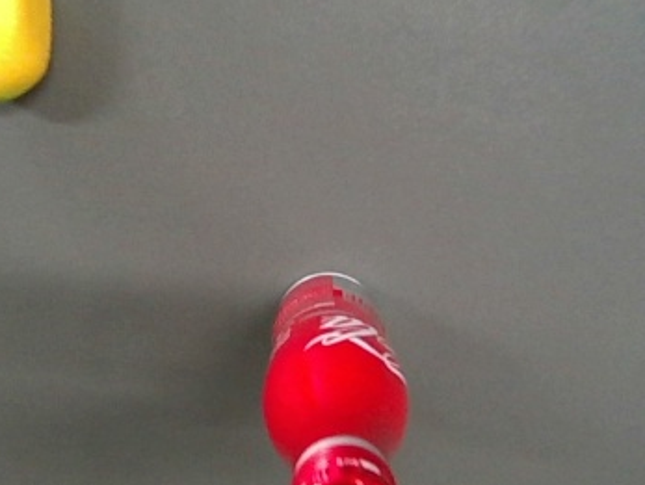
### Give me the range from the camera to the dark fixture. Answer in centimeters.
no dark fixture in this image

### how far away is the surface at (x=162, y=181) from the camera in this shot
Answer in centimeters.
33.5

### the depth at the upright coke bottle? Answer in centimeters.
20.2

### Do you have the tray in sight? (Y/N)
N

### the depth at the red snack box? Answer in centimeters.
no red snack box in this image

